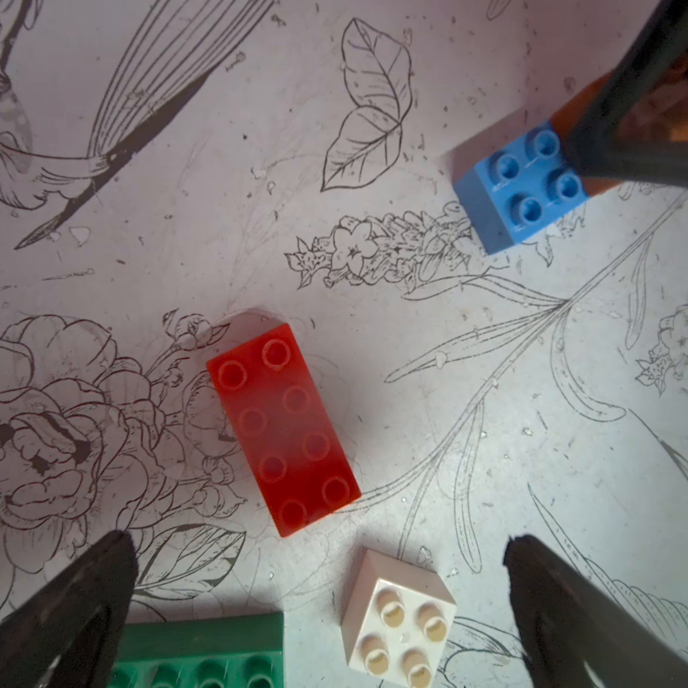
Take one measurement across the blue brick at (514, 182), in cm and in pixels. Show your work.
Real span ≈ 3.0 cm
Edge pixels: (496, 152), (543, 228)
Span in pixels = sqrt((543 - 496)^2 + (228 - 152)^2) = 89 px
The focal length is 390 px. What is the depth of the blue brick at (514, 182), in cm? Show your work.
Distance = focal length * real span / span in pixels = 390 * 3.0 / 89 = 13.1 cm
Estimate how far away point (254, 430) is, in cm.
13.0
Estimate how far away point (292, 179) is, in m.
0.154
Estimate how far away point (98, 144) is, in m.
0.148
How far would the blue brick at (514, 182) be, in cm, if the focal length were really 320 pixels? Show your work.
Distance = focal length * real span / span in pixels = 320 * 3.0 / 89 = 10.8 cm
